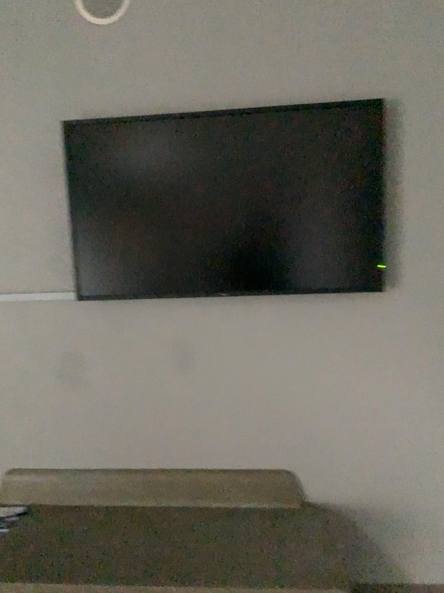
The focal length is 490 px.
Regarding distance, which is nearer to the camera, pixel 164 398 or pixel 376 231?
pixel 376 231

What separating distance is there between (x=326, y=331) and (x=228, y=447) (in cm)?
67

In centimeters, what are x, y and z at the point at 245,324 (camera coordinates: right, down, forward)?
(10, 15, 210)

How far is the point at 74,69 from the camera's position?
2043 millimetres

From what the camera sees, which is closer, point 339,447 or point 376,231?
point 376,231

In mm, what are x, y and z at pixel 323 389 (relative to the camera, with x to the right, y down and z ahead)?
(436, 420, 2092)

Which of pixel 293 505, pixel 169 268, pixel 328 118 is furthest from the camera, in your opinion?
pixel 293 505

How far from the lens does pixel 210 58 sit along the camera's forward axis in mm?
1971

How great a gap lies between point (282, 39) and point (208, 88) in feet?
1.12

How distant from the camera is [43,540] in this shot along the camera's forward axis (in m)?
1.98

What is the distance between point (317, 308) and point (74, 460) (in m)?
1.30

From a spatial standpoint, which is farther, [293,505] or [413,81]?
[293,505]

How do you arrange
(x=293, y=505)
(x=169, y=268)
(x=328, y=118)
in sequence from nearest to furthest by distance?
(x=328, y=118), (x=169, y=268), (x=293, y=505)

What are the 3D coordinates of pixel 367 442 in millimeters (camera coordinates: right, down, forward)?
(625, 648, 2098)

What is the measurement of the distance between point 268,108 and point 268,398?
119cm

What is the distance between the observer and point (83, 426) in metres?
2.24

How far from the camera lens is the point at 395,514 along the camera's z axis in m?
2.12

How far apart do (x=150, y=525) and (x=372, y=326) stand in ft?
4.06

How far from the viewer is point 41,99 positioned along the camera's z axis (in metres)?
2.08

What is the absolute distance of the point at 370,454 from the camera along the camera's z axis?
2102 millimetres

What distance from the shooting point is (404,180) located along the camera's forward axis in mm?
1946

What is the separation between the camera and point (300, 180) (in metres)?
1.91

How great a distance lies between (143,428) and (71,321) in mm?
574
